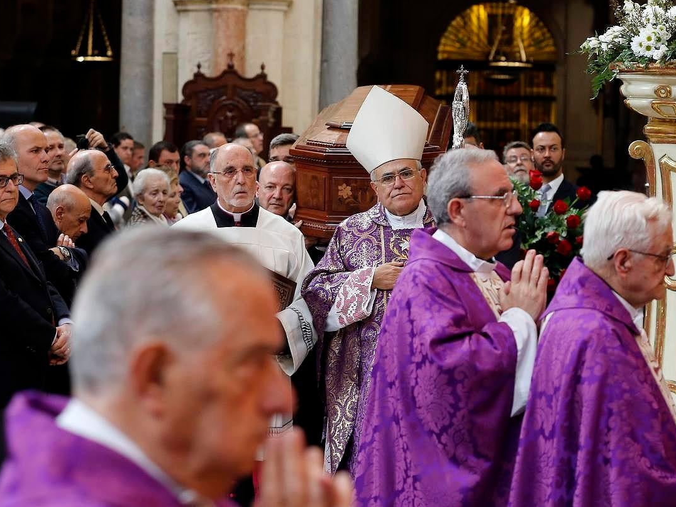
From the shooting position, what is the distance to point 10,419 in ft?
4.68

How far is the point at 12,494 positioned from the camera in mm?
1350

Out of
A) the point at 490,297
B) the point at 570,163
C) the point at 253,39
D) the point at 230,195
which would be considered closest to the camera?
the point at 490,297

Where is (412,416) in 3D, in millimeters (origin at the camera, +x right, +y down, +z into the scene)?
(197, 432, 3232)

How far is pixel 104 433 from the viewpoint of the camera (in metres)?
1.36

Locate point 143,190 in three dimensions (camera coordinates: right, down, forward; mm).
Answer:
(-1053, -339, 6606)

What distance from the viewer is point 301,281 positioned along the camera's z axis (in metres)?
5.05

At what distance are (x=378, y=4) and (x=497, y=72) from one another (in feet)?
8.72

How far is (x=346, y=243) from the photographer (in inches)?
183

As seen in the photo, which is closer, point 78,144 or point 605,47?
point 605,47

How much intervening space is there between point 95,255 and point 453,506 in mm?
1889

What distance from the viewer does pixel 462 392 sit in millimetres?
3150

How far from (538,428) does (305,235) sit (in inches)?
112

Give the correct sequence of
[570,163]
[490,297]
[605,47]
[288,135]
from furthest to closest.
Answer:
[570,163]
[288,135]
[605,47]
[490,297]

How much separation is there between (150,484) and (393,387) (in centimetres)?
197

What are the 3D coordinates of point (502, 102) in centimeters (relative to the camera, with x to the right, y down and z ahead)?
(296, -273, 2201)

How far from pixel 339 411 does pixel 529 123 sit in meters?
17.8

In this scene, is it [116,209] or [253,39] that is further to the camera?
[253,39]

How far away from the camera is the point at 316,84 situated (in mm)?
12809

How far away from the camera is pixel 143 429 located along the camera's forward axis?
1.35 m

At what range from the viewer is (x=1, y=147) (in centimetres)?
461

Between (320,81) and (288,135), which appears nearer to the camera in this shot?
(288,135)

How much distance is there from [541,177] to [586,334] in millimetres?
1718
